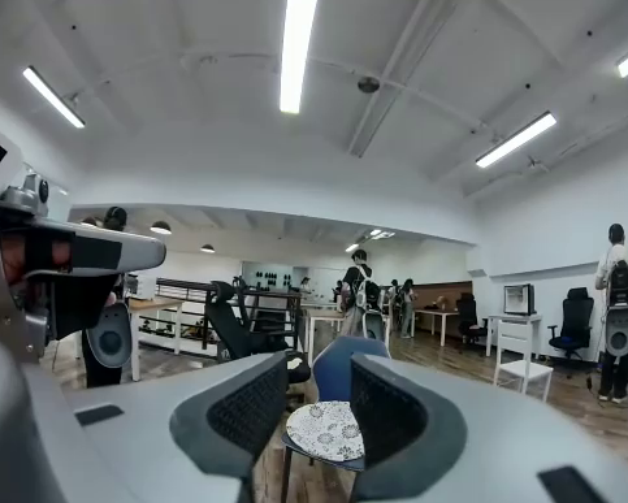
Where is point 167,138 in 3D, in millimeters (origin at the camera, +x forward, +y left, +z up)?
(2503, 2370, 1814)

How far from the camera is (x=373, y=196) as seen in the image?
288.4cm

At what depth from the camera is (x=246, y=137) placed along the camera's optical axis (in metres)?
2.70

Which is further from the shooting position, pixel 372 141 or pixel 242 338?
pixel 372 141

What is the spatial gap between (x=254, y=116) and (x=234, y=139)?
0.46 m

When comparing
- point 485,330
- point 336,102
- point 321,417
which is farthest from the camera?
point 485,330

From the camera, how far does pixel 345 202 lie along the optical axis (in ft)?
9.16

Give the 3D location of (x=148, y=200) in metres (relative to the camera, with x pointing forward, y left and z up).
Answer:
(2.347, 2.397, 0.739)

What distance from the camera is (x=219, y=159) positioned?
2589 mm

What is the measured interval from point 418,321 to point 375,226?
3.80 meters

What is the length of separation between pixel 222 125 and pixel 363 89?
7.704 feet

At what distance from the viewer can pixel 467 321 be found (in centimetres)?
293.5

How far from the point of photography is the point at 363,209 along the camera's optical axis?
2819mm

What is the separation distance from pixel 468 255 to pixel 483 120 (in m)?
2.57

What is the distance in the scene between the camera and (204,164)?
8.348 ft

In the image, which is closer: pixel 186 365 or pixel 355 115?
pixel 186 365

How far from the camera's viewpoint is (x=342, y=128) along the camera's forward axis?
259.3cm

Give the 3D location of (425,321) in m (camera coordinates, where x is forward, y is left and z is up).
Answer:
(4.706, -3.042, -1.921)

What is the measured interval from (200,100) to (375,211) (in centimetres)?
301.4

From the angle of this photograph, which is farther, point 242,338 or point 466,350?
point 466,350

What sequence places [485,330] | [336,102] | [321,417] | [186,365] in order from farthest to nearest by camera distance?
1. [485,330]
2. [336,102]
3. [186,365]
4. [321,417]

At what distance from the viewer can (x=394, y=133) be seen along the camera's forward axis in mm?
2487

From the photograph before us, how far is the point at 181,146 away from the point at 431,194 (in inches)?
165.87
